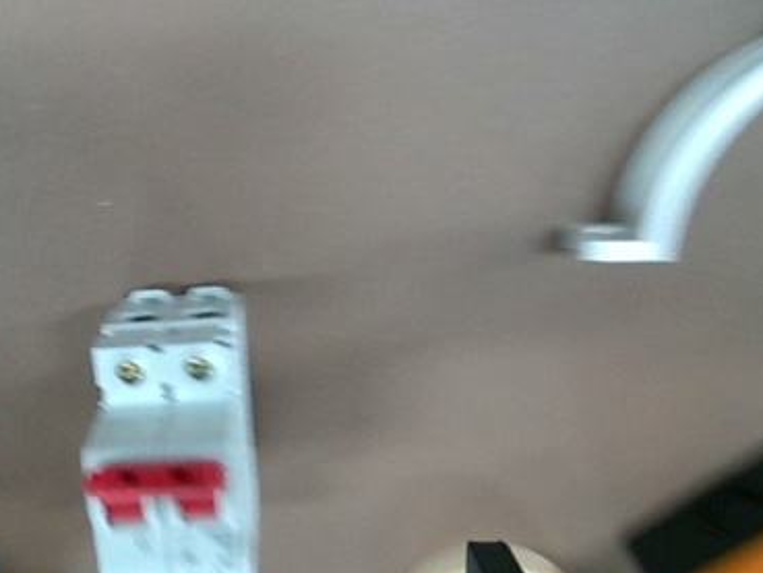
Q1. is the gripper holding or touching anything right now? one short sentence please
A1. no, it doesn't look like the gripper is holding or touching anything.

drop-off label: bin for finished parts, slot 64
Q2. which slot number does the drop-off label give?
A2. the label says slot 64.

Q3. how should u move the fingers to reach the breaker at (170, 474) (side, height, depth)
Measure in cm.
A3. left 1.5, up 0.9, forward 2.3

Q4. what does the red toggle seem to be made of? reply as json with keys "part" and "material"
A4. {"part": "red toggle", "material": "plastic"}

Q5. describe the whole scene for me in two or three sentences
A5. a white two-pole circuit breaker with a red switch sits at the lower left on a plain brownish surface. a curved, silvery-white piece with a small foot comes in from the upper right. along the bottom there's a pale rounded thing with a black piece in front of it, and a black and orange object is cut off in the corner.

